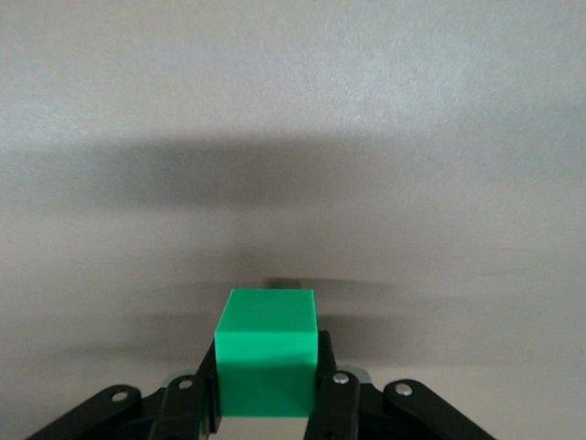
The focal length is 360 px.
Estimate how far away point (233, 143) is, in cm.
14.6
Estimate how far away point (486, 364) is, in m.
0.166
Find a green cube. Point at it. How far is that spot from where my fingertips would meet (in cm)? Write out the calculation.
Where the fingertips would meet: pixel (271, 350), depth ≈ 16.4 cm
Green cube: pixel (265, 339), depth ≈ 11.6 cm
Forward = object depth - fingertip depth = 11.6 - 16.4 = -4.8 cm
Right of the fingertips ≈ 0.1 cm
Down from the fingertips ≈ -2.1 cm
Total distance = sqrt(forward^2 + right^2 + down^2) = sqrt((-4.8)^2 + 0.1^2 + (-2.1)^2) = 5.2 cm
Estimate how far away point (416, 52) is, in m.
0.133
